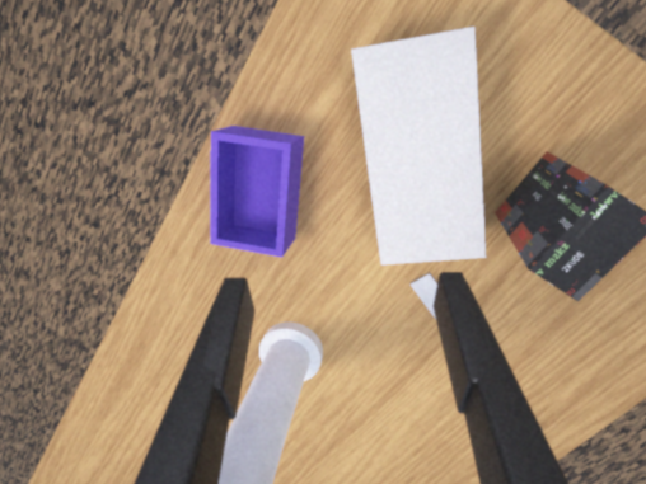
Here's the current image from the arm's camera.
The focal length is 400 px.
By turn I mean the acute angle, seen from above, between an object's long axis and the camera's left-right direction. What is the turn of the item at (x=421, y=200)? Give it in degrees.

80°

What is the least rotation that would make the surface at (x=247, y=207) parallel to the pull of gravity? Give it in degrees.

90°

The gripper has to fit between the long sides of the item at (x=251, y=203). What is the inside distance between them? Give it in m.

0.073m

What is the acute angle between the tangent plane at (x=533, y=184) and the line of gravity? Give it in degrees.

0°

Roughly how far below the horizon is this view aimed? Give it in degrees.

64°

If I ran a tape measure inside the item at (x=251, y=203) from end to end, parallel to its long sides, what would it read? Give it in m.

0.118m

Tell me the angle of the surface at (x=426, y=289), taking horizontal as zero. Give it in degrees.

0°

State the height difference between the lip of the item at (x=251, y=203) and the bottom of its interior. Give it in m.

0.048m

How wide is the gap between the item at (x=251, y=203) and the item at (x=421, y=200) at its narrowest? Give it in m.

0.079m

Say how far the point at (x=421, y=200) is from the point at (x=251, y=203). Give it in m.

0.221m

